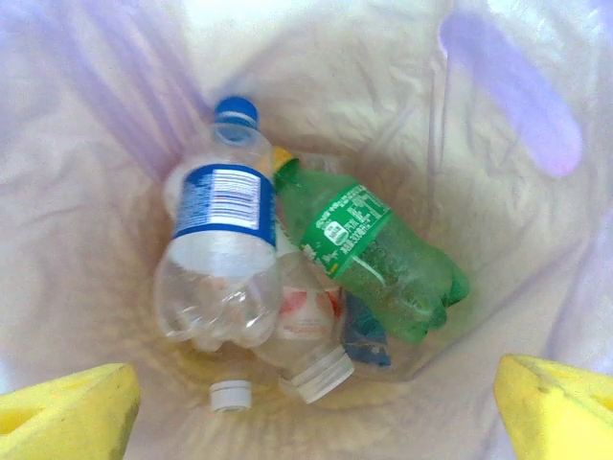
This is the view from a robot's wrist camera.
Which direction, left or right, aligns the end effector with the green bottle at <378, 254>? right
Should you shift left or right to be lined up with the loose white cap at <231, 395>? left
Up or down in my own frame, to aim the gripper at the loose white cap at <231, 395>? down
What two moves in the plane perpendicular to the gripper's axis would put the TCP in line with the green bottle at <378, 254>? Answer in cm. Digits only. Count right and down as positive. [4.1, 3.8]
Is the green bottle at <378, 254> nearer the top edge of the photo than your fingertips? yes
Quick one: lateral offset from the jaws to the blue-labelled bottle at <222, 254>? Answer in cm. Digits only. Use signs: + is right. -4.4
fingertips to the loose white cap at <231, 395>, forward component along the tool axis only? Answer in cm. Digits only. 12.5
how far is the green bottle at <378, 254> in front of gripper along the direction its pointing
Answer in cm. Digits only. 13.5
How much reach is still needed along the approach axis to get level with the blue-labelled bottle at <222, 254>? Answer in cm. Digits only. 9.0
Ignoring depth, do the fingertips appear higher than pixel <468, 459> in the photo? yes
